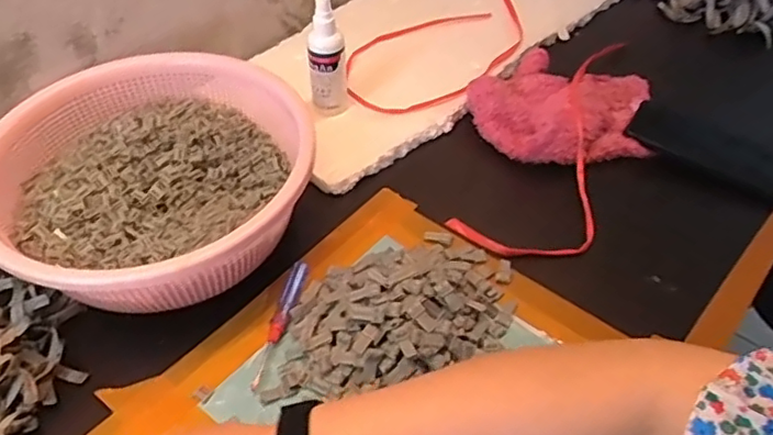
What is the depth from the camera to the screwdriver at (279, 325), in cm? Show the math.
Edges: (303, 261), (253, 390)
Physical size across the view ≈ 11.3 cm
Apparent size = √((303 − 253)² + (390 − 261)²) = 138 px
Focal length ≈ 640 px
Distance = focal length × physical size ÷ apparent size = 640 × 11.3 ÷ 138 = 52.4 cm
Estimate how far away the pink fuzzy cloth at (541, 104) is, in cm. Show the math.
Edges: (466, 94), (649, 94)
Physical size across the view ≈ 18.8 cm
Apparent size = 649 − 466 = 183 px
Distance = focal length × physical size ÷ apparent size = 640 × 18.8 ÷ 183 = 65.7 cm
